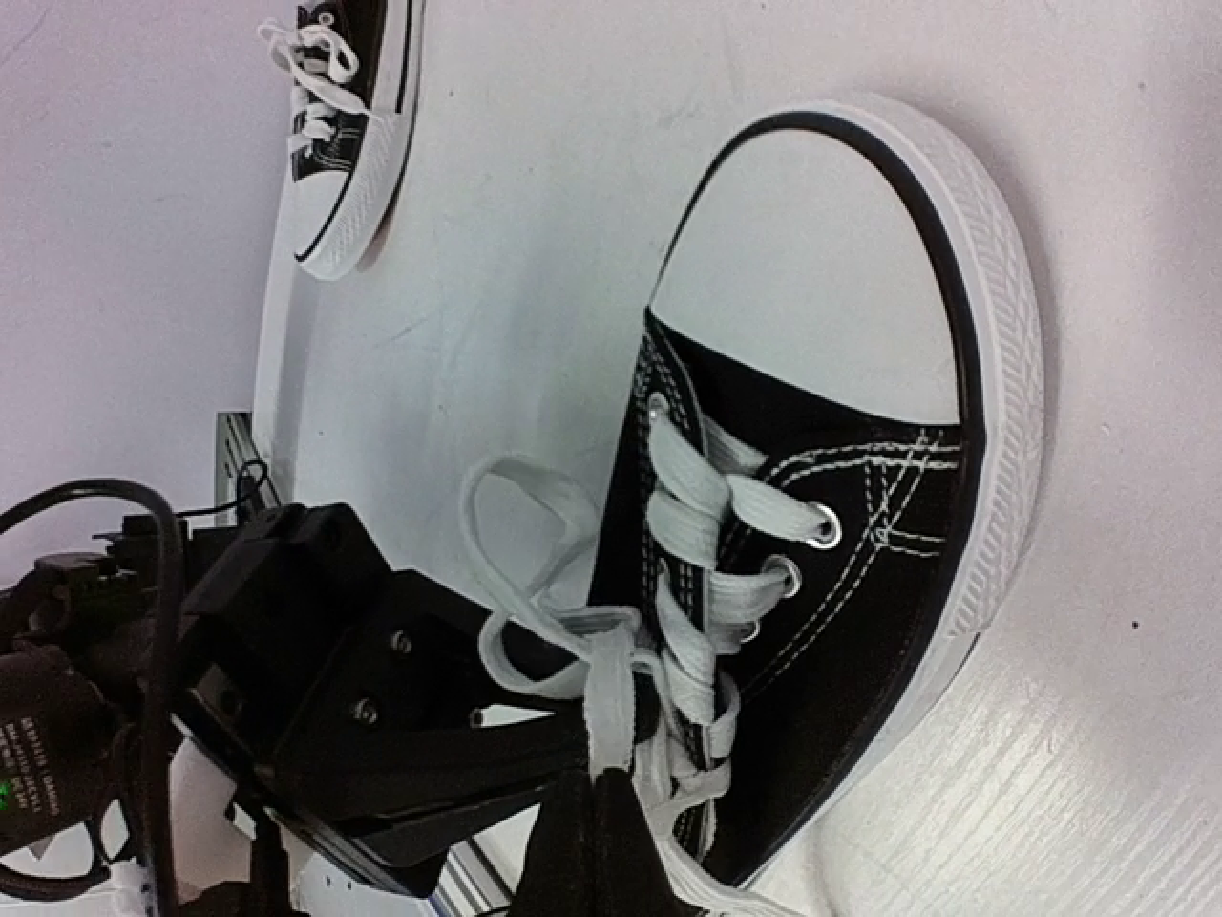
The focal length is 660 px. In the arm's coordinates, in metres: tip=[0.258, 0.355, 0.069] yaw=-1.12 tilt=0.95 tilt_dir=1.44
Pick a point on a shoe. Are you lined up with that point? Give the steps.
Shoe: pixel (821, 497)
Where the gripper would land if lowered straight down: (783, 708)
Offset right in the image: about 0.012 m
Offset up in the image: about 0.044 m
Image right, in the arm's axes = (cos(yaw), sin(yaw)) = (cos(-1.12), sin(-1.12)) = (0.436, -0.900)
Image up, in the arm's axes = (-sin(yaw), cos(yaw)) = (0.900, 0.436)
Move = offset right * image right + offset up * image up = 0.012 * (0.436, -0.900) + 0.044 * (0.900, 0.436) = (0.045, 0.008) m
Goal = tip + move = (0.258, 0.355) + (0.045, 0.008) = (0.303, 0.363) m
Distance to move = sqrt(0.045^2 + 0.008^2) = 0.046 m
Lined up (within 0.02 m)? 0.046 >= 0.02, so no
